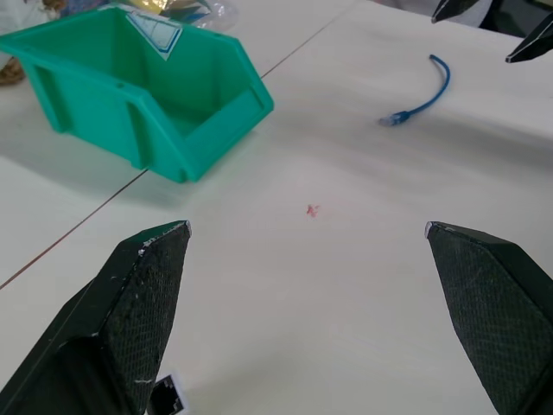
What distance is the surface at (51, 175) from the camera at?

Depth: 0.259 m.

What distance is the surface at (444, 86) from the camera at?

Depth: 0.425 m.

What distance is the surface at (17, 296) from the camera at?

Depth: 0.194 m.

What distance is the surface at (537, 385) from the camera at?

Depth: 0.061 m.

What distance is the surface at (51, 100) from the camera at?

Depth: 0.266 m.

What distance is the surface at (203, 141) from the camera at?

Depth: 0.247 m.

